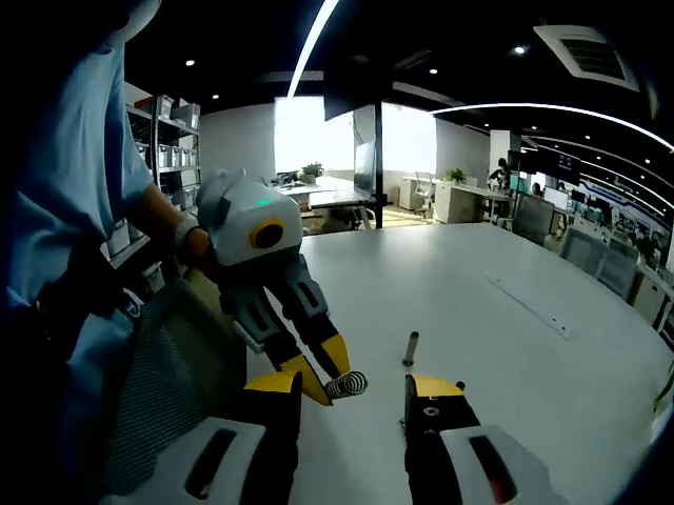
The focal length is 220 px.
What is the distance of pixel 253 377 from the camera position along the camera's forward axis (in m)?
0.27

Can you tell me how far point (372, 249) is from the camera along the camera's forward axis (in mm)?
679

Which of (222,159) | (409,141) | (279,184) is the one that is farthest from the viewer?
(409,141)

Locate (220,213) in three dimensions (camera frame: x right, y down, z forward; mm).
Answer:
(-92, -41, 141)

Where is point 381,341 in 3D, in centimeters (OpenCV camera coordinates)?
(5.5, 11.4, 34.1)

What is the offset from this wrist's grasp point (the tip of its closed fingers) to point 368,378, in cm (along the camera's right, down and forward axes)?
(2.4, 8.5, 15.1)

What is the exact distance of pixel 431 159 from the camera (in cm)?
448.4

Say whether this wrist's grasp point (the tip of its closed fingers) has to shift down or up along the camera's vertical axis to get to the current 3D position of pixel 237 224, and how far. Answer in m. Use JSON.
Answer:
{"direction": "up", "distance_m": 0.092}

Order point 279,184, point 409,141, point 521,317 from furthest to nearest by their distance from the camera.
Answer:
point 409,141 > point 279,184 > point 521,317

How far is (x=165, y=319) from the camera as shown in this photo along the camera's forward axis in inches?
8.22

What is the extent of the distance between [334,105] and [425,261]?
0.94 meters

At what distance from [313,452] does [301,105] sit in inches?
192.34

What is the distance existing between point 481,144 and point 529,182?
9.246ft

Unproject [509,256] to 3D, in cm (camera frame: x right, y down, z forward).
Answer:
(58.6, -4.9, 65.8)

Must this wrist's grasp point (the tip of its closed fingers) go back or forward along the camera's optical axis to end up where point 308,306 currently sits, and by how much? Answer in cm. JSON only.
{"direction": "forward", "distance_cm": 5.6}

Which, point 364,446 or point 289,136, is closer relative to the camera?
point 364,446

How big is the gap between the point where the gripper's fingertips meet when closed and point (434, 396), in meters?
0.06

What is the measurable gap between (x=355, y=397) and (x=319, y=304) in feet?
0.49

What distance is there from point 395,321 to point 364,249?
333mm

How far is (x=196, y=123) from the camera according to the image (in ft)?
7.17

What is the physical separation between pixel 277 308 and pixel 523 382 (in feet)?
1.50

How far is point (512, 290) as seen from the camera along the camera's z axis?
18.04 inches

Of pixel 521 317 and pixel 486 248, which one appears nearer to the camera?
pixel 521 317

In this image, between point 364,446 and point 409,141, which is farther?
point 409,141

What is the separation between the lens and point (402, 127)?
4.08 meters

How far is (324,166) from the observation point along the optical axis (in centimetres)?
411.2

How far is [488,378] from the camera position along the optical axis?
254 millimetres
